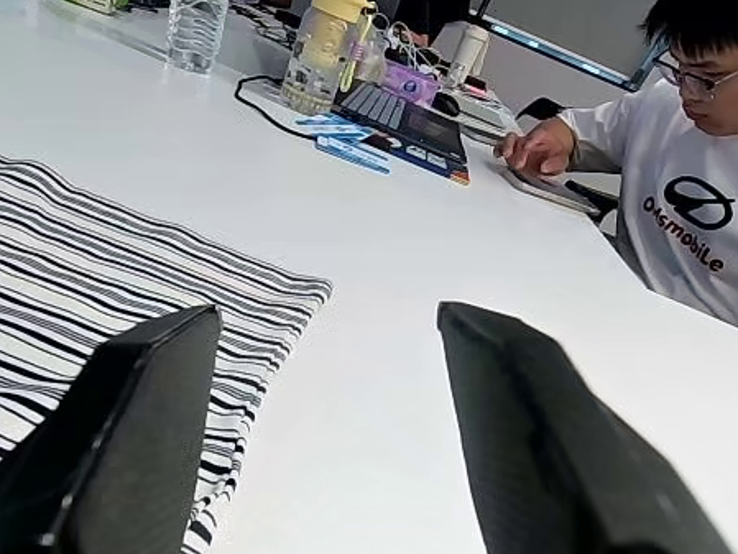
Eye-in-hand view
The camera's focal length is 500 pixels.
What depth does the camera see the point at (x=341, y=120) at? Answer in cm. Leave out the unit. 73.6
Could you tell me how far apart the point at (x=678, y=40) and the point at (x=341, y=120) really are? Answer in cm. Leave out the unit. 46.2
Range to the point at (x=678, y=40)? Answer in cm. Leave out the unit. 70.1
depth from camera for the point at (x=523, y=392)
Answer in cm. Leave out the unit. 6.7
Can you tell me which is farther away, the point at (x=342, y=109) or the point at (x=265, y=30)? point at (x=265, y=30)
Checking: how far is the point at (x=342, y=525) from my camera right now? Answer in cm. Leave out the unit. 20.7
